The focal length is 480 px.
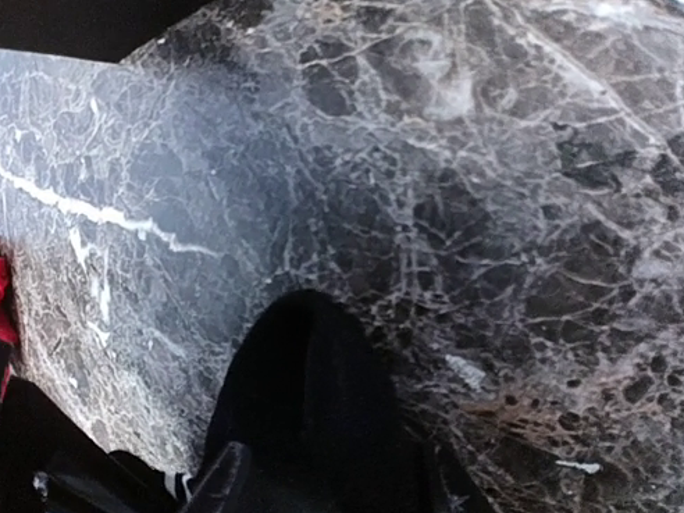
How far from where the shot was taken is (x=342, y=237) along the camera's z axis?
0.101 meters

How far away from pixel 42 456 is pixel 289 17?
11.8 centimetres

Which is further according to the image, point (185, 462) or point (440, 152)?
point (185, 462)

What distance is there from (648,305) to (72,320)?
0.202m

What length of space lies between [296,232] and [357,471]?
2.11 inches

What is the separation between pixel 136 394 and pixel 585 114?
161 millimetres

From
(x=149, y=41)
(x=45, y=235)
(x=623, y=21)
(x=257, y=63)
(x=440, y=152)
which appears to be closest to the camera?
(x=623, y=21)

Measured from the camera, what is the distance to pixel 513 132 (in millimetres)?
79

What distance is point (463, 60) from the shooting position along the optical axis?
0.082m

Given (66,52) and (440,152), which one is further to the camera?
(66,52)

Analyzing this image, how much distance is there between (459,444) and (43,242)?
19.9 centimetres

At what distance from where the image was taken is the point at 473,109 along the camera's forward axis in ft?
0.270

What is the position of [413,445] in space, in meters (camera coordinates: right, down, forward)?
(0.015, 0.039, 0.092)

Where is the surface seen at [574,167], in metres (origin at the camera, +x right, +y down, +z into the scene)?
(0.040, -0.015, 0.073)

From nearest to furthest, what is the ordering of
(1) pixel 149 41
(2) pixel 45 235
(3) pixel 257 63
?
(3) pixel 257 63 → (1) pixel 149 41 → (2) pixel 45 235

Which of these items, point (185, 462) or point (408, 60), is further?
point (185, 462)

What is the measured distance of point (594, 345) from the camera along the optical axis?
74mm

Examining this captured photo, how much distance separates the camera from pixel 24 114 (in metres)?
0.202

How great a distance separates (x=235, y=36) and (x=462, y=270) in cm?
8.2

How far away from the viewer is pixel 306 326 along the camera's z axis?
10.3 centimetres

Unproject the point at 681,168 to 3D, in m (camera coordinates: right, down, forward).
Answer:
(0.055, -0.014, 0.063)

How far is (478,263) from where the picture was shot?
0.279ft

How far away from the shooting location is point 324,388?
0.093 meters
